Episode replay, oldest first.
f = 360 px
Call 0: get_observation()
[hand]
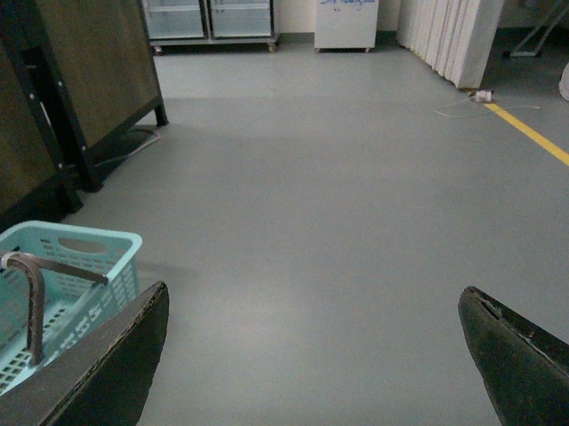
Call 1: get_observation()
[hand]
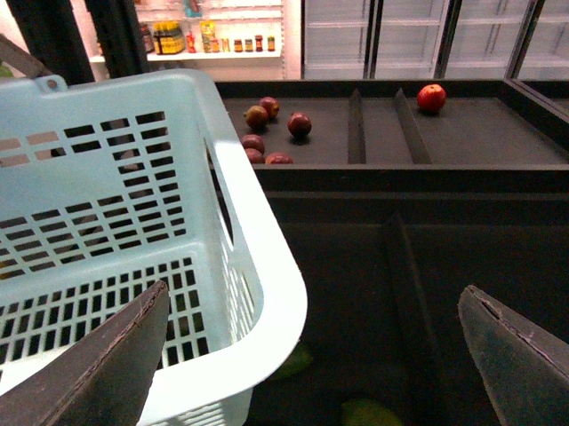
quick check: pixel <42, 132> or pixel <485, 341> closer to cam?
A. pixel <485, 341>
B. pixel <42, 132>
A.
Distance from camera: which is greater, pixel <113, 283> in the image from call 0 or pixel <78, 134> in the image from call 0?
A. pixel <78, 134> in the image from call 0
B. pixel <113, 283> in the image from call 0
A.
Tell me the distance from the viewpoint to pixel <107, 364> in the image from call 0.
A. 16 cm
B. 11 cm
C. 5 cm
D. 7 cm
D.
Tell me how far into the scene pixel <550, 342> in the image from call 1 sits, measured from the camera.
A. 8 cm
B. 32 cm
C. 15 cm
A.
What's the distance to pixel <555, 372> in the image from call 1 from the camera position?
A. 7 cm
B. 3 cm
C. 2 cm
A.
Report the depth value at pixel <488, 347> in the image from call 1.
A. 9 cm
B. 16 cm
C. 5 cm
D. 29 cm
A.
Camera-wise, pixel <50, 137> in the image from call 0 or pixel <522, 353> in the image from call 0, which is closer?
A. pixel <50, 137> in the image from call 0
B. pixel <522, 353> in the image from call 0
B.
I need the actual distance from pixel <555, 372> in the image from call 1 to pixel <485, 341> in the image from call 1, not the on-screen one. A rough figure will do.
2 cm
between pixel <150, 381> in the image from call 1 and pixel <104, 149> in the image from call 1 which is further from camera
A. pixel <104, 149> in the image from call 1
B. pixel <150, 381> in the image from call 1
A.
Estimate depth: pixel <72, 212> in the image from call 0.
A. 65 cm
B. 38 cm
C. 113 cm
C.
